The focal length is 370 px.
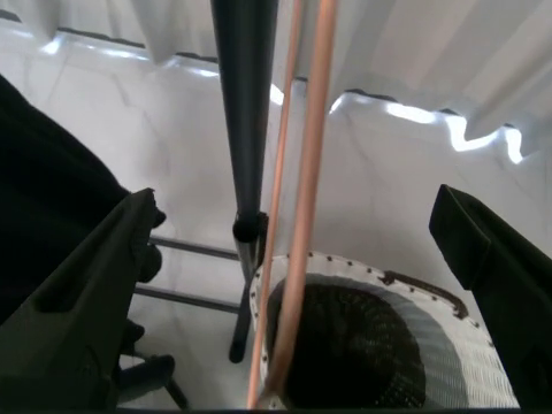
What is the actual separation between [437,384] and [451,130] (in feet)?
2.558

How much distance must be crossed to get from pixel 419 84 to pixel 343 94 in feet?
0.774

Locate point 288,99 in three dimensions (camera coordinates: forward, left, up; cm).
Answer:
(114.2, -3.7, 33.2)

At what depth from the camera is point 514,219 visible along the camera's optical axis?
1159 mm

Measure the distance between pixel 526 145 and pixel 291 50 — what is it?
80.0cm

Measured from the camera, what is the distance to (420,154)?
3.871ft

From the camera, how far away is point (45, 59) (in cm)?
118.4

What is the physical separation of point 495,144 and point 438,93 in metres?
0.275

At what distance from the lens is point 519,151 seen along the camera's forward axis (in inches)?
47.13

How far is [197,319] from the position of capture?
101.6 cm

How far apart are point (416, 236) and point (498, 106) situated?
1.403 feet

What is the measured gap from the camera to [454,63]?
3.207ft

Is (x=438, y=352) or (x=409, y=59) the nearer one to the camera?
(x=438, y=352)

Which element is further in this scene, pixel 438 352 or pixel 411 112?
pixel 411 112

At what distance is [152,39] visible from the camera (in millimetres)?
1107

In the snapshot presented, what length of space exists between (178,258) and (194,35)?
68.2 centimetres

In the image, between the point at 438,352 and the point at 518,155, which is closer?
the point at 438,352

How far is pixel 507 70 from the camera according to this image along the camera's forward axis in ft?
3.102

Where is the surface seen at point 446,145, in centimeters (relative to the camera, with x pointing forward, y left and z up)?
(119.3, -54.7, 19.7)

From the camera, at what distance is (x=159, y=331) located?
1001mm

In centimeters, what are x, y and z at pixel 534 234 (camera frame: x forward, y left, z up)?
(115.3, -80.0, -8.4)

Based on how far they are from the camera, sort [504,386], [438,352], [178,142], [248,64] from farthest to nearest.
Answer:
[178,142], [438,352], [504,386], [248,64]

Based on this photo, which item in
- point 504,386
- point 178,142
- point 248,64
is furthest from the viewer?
point 178,142
